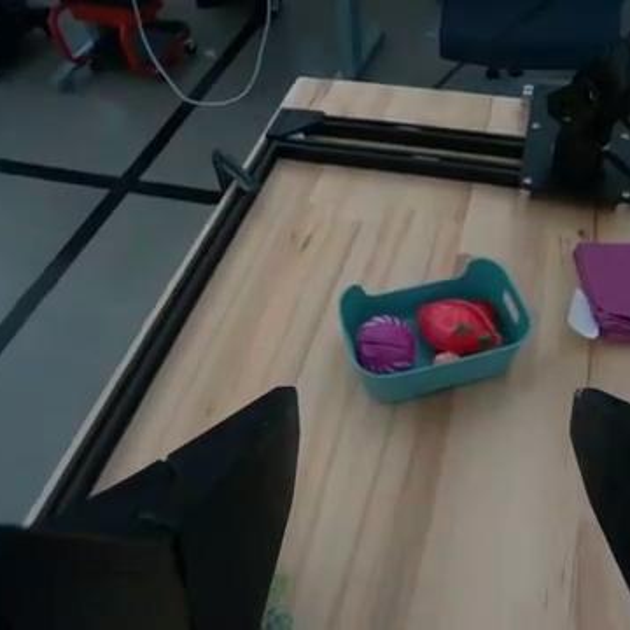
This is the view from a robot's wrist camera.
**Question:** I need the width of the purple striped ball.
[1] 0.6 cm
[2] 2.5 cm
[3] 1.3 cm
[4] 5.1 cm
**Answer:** 4

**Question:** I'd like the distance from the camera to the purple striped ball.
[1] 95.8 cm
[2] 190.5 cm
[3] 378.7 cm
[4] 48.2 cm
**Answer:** 4

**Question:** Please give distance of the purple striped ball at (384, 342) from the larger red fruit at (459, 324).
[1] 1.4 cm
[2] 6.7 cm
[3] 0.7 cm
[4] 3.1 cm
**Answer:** 2

